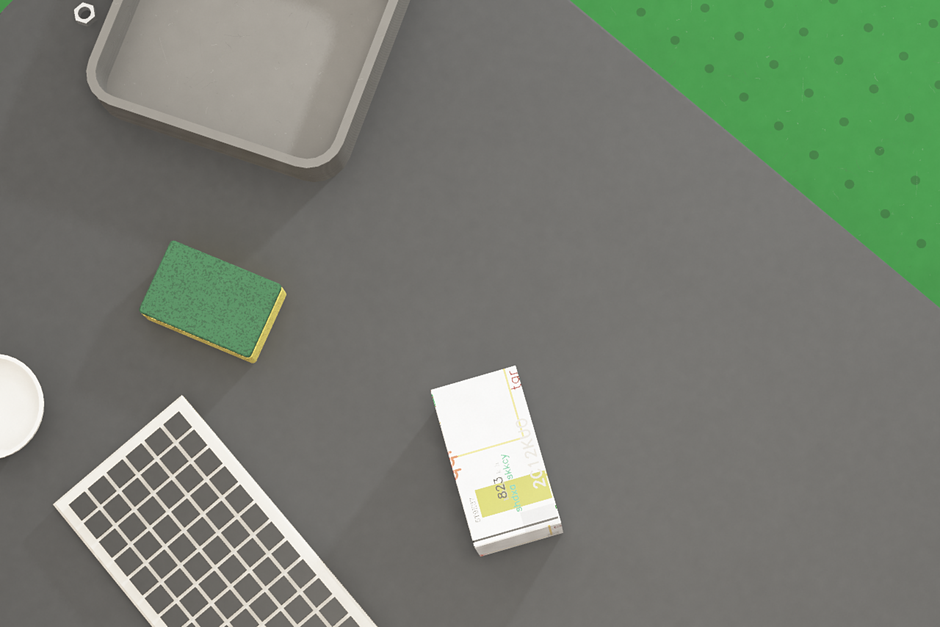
**the sponge @ column 213, row 301 vs the box @ column 496, row 461, which is bigger irl**
The box

**width of the sponge @ column 213, row 301? (Unit: metres)**
0.06 m

**How much distance separates the camera from the nut? (Unit: metres)**
1.68 m

